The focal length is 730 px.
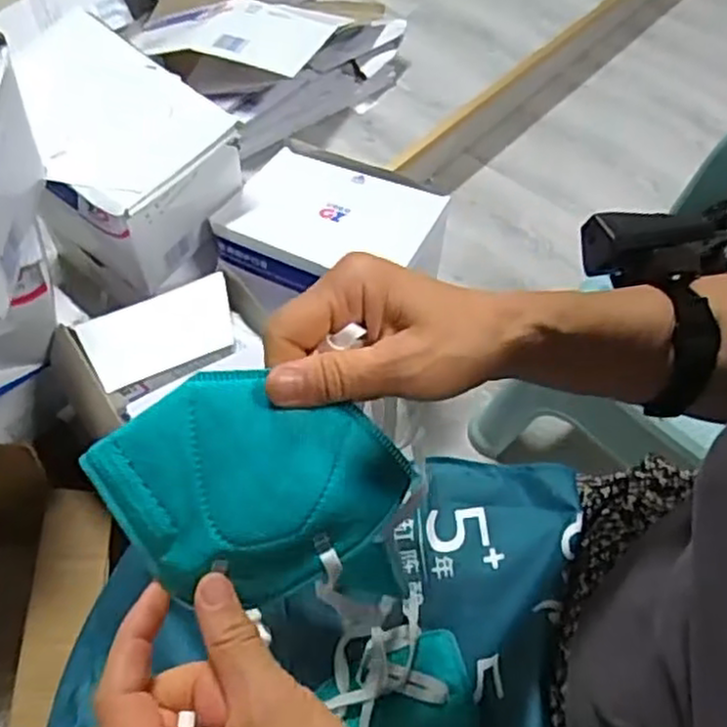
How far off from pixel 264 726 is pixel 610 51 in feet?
5.766

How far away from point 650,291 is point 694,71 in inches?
65.21

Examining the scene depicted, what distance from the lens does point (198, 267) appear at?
1004 millimetres

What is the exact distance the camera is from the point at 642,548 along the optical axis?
0.442 m

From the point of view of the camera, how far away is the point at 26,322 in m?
0.759

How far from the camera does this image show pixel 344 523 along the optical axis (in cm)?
33.1

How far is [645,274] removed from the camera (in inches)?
15.61

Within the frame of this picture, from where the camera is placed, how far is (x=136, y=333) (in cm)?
80.4

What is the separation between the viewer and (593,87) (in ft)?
5.335

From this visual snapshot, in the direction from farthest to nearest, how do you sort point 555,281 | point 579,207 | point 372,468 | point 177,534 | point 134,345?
point 579,207 > point 555,281 > point 134,345 > point 372,468 > point 177,534

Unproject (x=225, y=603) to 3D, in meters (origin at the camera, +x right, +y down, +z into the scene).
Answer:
(-0.057, 0.099, 0.302)

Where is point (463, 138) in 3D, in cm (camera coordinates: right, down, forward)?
(19.2, -43.2, 139.8)

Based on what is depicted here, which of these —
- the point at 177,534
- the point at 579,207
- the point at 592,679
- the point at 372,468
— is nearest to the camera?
the point at 177,534

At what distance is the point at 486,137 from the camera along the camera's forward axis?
146.4 cm

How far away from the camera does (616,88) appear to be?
1640mm

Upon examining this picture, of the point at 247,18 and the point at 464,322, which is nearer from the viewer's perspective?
the point at 464,322

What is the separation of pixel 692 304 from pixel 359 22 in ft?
3.604

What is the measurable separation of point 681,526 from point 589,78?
143.4 cm

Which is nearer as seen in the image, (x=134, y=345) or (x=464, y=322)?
(x=464, y=322)

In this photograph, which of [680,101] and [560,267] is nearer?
[560,267]

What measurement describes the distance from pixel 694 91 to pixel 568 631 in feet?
5.437

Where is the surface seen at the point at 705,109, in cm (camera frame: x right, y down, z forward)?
(80.5, -59.8, 171.8)

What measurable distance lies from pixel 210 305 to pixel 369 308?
1.837ft
